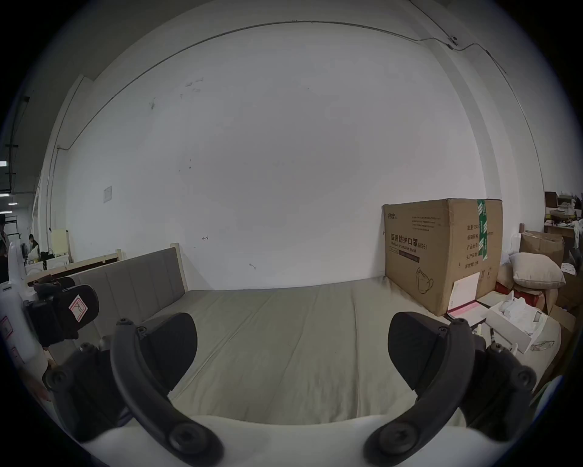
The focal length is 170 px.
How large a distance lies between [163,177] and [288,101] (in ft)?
3.757

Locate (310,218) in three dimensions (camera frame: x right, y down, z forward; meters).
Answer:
(0.122, -0.100, 1.098)

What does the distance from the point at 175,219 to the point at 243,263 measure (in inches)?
25.66

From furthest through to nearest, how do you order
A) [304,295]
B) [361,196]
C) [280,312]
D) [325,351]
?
[361,196], [304,295], [280,312], [325,351]

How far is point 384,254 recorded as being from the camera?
1.100 metres

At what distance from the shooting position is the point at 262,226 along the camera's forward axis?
43.96 inches

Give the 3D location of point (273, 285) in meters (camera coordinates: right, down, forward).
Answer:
(-0.124, 0.357, 1.148)

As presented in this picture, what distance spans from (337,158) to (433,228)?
73.2cm

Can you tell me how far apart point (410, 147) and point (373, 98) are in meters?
0.472

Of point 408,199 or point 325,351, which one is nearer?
point 325,351

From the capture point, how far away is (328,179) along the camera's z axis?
106.6 cm

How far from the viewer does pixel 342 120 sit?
1009mm

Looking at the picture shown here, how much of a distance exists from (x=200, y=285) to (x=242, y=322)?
0.659 meters

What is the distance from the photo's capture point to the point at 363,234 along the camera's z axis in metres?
1.094

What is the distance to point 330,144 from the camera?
40.81 inches

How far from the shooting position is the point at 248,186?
109.4 cm

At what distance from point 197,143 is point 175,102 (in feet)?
2.081

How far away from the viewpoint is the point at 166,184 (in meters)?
1.117

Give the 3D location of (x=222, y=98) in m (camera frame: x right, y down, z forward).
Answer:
(-0.556, -1.083, 1.029)

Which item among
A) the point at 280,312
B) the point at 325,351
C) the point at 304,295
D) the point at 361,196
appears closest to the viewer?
the point at 325,351

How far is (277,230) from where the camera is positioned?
43.91 inches

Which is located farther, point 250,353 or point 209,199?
point 209,199

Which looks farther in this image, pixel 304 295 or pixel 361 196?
pixel 361 196
